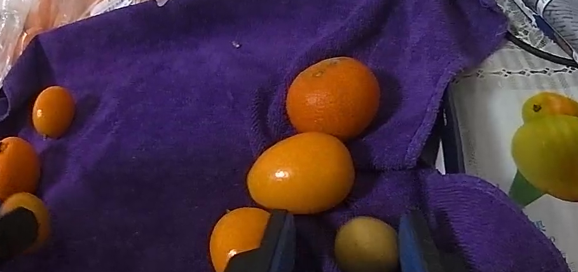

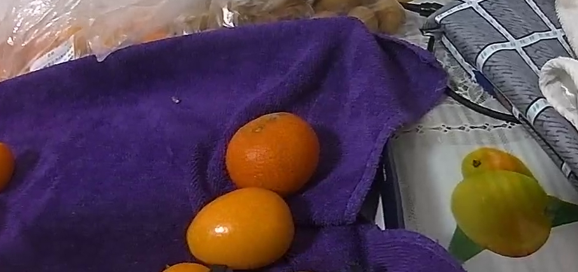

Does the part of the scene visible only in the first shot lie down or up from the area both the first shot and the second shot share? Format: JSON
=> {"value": "down"}
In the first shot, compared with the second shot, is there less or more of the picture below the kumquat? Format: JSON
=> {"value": "more"}
